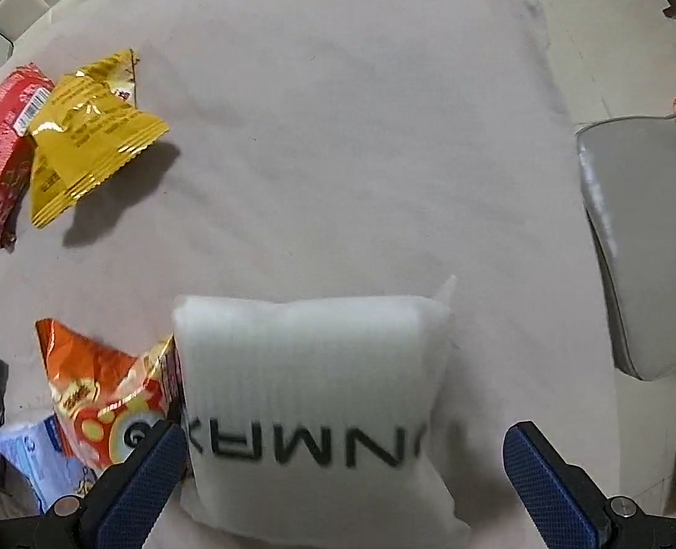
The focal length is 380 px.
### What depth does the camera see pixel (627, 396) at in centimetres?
Its depth is about 70.9 cm.

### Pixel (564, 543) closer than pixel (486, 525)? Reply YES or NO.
YES

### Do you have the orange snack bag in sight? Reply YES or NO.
YES

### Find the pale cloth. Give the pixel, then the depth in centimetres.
(347, 111), 16.0 cm

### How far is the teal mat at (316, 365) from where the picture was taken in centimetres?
I don't see any teal mat in this image.

